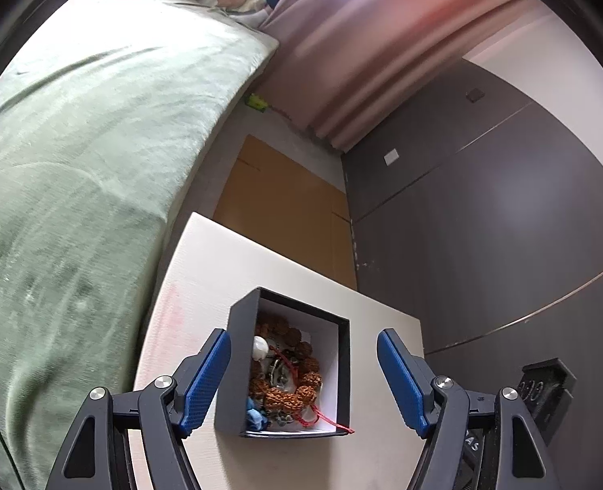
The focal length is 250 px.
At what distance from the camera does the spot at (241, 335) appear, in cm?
I'd say 17.5 cm.

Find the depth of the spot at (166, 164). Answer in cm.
About 25.4 cm from the camera.

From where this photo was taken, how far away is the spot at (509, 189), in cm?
About 62.4 cm from the camera.

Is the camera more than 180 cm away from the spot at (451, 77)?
no

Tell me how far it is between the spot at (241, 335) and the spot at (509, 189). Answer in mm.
That's roughly 927 mm.

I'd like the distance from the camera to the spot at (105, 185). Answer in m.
That's 0.189 m.

